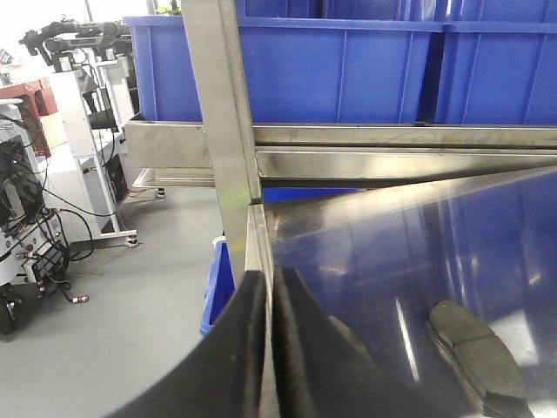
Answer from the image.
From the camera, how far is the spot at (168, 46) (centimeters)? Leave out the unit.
63.7

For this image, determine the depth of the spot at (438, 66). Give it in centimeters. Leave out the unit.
70.8

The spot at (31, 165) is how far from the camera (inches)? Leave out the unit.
73.9

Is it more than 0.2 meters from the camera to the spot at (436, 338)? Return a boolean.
true

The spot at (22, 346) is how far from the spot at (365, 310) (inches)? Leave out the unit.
65.8

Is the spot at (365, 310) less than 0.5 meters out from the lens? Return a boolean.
true

